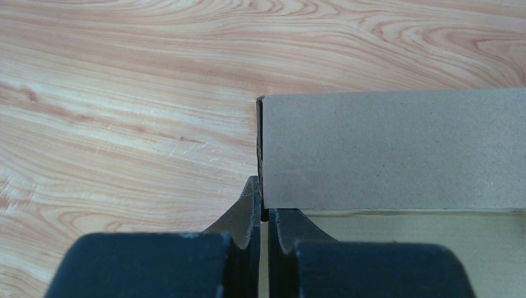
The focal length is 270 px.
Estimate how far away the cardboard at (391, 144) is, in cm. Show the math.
Physical span: about 4.5 cm
Edges: (391, 92), (393, 207)
Span in the image = sqrt((393 - 391)^2 + (207 - 92)^2) = 115 px
Depth = focal length * physical span / span in the image = 270 * 4.5 / 115 = 10.6 cm
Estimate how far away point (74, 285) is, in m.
0.029
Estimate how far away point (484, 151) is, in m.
0.096
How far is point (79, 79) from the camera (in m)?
0.235
